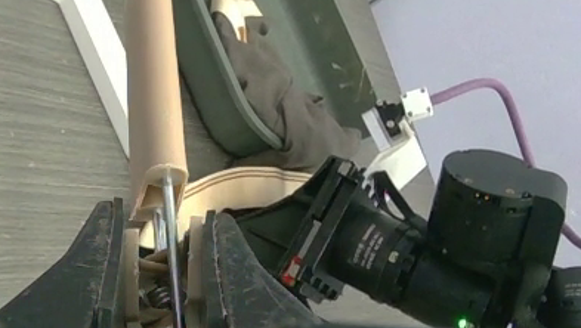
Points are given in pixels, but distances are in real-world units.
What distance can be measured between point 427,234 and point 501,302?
58 mm

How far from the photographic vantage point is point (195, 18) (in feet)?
1.781

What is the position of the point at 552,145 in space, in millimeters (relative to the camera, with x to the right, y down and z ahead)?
(327, -24, 891)

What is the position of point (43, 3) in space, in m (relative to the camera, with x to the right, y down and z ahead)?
(-0.196, -0.128, 0.480)

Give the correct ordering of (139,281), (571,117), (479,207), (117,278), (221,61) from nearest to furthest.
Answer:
(117,278)
(139,281)
(479,207)
(221,61)
(571,117)

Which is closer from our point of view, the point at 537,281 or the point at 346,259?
the point at 537,281

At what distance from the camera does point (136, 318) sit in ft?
0.391

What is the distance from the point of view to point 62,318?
79 millimetres

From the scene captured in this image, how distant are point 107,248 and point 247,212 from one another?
0.438 metres

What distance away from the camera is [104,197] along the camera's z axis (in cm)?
45.4

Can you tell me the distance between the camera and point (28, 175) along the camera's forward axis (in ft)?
1.344

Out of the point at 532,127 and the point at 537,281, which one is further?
the point at 532,127

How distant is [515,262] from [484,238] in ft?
0.079

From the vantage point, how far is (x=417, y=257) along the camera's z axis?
43.7cm

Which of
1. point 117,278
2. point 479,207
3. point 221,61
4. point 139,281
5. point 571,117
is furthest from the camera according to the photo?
point 571,117

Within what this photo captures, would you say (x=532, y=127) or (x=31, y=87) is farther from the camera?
(x=532, y=127)

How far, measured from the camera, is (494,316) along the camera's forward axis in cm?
41.7

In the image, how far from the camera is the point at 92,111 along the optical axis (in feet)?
1.568

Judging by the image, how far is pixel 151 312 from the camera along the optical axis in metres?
0.124

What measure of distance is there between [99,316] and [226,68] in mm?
459

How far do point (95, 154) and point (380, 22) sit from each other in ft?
2.278

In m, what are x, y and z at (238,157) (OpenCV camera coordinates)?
(-0.049, -0.006, 0.584)

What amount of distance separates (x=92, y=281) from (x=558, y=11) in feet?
3.015
